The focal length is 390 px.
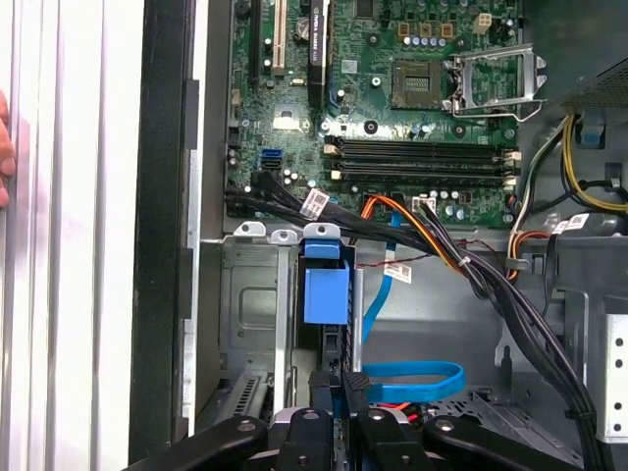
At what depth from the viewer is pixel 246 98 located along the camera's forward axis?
0.330 metres

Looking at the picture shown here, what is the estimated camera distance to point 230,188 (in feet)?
1.001

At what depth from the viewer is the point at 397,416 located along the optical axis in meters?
0.118

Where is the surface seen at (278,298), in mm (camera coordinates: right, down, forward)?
(-17, 28, 190)

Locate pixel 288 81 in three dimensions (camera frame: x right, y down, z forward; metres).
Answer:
(-0.020, -0.136, 0.331)

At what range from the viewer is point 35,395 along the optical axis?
34.3 centimetres

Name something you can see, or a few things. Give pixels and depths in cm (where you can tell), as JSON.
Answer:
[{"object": "loose blue data cable", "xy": [404, 392]}, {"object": "blue latch", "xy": [324, 285], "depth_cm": 18.7}]

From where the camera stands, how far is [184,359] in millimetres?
176

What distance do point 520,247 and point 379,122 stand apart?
15.5cm

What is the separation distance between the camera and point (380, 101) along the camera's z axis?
33.2 centimetres

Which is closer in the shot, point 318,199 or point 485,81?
point 318,199

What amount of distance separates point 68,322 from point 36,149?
15.9 cm

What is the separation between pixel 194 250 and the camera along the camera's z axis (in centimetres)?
17.7

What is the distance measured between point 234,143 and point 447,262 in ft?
0.630

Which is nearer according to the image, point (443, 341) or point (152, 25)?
point (152, 25)

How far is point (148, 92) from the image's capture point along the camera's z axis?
0.170 metres

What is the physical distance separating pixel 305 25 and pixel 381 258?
0.676 ft

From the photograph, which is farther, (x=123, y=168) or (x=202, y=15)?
(x=123, y=168)
